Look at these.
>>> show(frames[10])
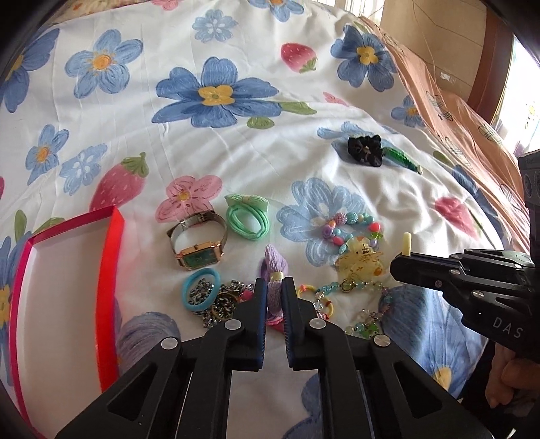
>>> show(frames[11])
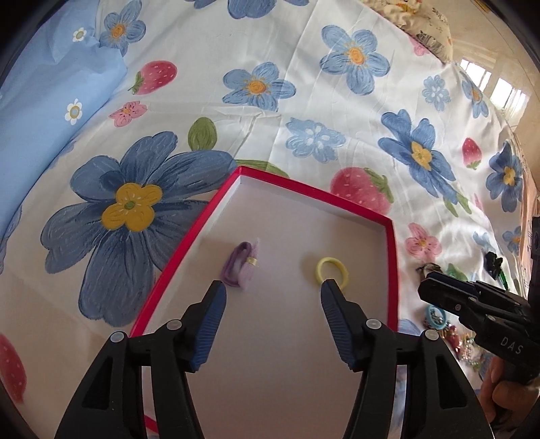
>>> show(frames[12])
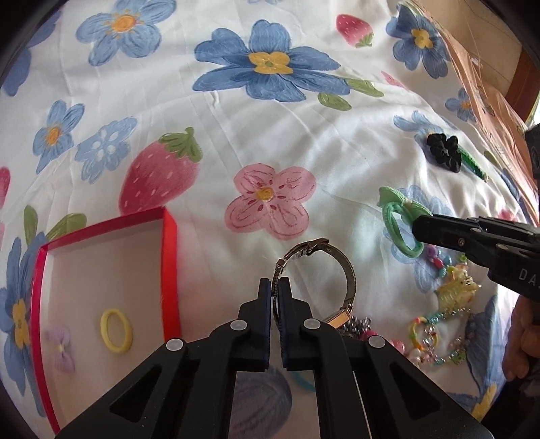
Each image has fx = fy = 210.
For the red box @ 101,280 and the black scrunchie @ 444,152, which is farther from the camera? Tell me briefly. Looks like the black scrunchie.
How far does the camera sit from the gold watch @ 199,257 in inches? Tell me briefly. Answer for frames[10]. 6.5 inches, roughly.
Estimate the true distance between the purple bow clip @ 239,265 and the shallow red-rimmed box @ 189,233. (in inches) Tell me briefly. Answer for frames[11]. Looks like 2.2 inches.
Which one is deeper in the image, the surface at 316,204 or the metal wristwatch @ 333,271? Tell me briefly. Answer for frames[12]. The surface at 316,204, I'd say.
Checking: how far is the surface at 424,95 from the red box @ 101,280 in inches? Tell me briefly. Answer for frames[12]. Around 29.9 inches, point to point.
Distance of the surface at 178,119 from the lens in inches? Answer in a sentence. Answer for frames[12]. Its depth is about 8.6 inches.
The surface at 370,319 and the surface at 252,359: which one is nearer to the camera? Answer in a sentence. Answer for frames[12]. The surface at 252,359 is closest.
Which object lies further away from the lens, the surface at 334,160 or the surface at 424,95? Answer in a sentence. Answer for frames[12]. That's the surface at 424,95.
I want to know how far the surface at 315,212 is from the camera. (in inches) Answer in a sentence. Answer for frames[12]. Its depth is about 6.3 inches.
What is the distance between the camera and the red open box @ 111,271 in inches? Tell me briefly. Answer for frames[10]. Depth: 5.9 inches.
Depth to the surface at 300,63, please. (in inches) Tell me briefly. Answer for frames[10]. 17.4 inches, roughly.
